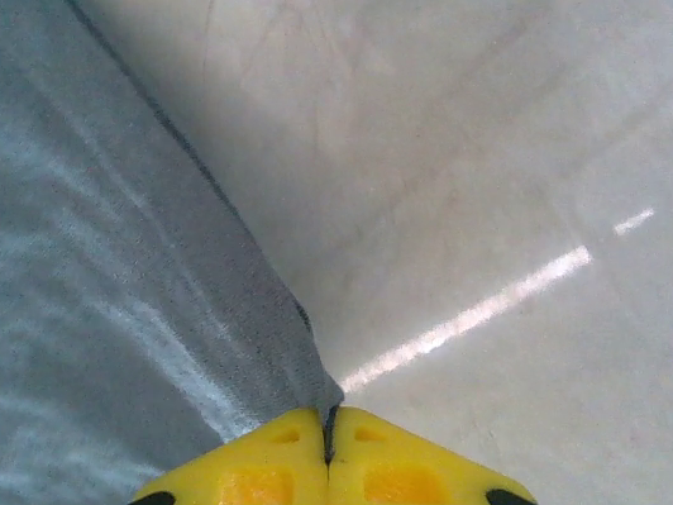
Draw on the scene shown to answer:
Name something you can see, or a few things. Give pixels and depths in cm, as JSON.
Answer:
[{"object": "table", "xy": [491, 313], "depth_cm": 11.5}]

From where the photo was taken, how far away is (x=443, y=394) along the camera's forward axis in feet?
0.424

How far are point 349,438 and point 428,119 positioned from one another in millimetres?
60

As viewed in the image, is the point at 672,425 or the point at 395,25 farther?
the point at 672,425

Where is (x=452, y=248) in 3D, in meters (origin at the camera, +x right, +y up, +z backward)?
(0.025, 0.001, -0.109)

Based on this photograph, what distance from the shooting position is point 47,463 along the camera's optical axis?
181 mm

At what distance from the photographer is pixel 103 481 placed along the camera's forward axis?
0.177 m

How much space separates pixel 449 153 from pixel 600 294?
0.045m

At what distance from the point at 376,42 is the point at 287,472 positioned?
0.246 ft

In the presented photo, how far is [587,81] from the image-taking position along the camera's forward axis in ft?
0.290

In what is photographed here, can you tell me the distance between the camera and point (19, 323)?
0.491 ft

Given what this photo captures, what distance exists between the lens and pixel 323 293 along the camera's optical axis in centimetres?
12.2

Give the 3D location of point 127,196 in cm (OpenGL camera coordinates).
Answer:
(-4.9, 1.3, -11.4)

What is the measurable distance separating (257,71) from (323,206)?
0.032m

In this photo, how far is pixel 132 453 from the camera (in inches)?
6.49

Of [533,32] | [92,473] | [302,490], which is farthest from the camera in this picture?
[92,473]

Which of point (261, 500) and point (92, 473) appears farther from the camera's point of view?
point (92, 473)

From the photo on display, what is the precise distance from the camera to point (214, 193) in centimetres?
11.4
